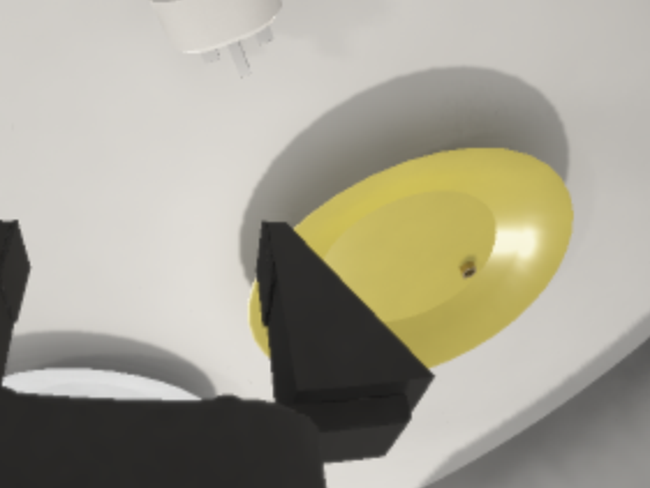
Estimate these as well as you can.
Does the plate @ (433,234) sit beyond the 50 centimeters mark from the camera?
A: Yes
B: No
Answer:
B: No
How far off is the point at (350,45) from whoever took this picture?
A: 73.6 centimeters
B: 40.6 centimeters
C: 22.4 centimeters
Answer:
C: 22.4 centimeters
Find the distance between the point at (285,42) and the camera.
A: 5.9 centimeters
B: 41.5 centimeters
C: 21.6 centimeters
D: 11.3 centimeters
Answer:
C: 21.6 centimeters
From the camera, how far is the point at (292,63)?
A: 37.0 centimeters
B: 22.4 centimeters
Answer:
B: 22.4 centimeters
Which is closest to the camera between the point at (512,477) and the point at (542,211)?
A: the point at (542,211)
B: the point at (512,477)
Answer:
A: the point at (542,211)
